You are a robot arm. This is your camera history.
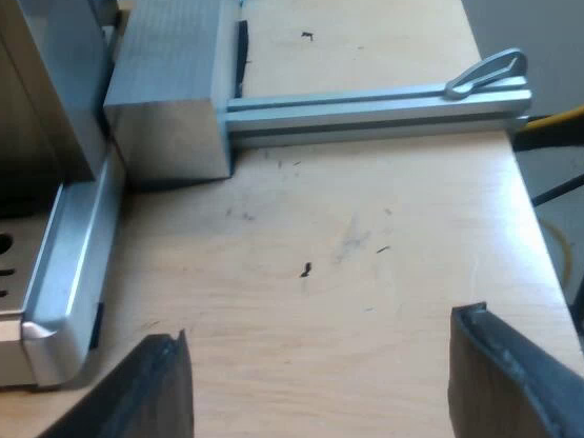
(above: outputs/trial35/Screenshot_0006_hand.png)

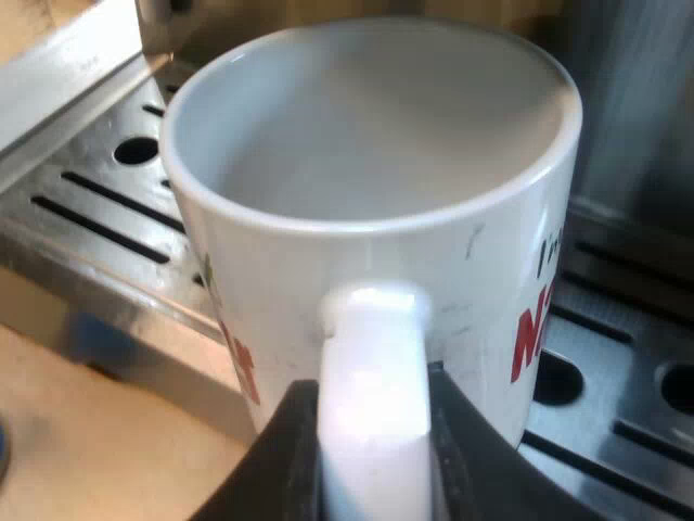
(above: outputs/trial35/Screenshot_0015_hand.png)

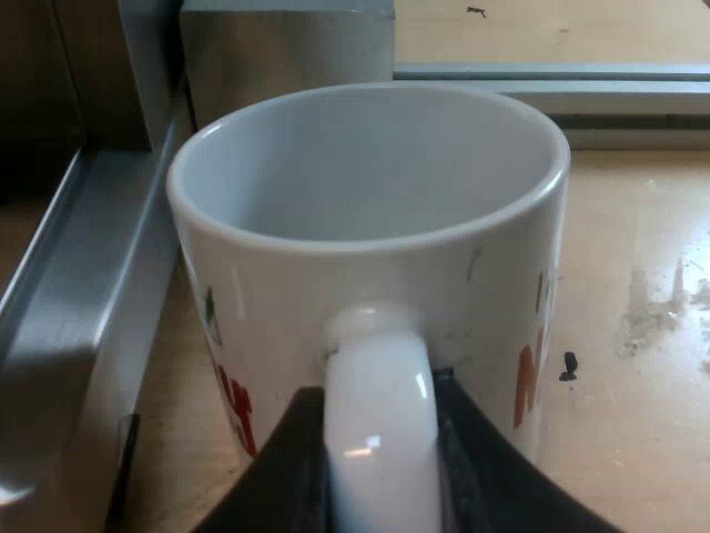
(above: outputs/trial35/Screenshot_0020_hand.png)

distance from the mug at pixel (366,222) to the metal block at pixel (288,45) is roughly 9.4 cm
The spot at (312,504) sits 8.0 cm from the camera.
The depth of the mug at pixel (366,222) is 19.1 cm.
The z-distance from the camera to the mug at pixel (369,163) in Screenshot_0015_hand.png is 17.3 cm.
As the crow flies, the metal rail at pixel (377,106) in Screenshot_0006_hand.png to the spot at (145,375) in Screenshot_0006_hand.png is 43.4 cm.
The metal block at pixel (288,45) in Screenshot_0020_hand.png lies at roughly 24.8 cm from the camera.
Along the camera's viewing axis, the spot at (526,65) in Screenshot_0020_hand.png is 32.3 cm out.
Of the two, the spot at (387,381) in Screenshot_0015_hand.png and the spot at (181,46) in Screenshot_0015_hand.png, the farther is the spot at (181,46) in Screenshot_0015_hand.png.
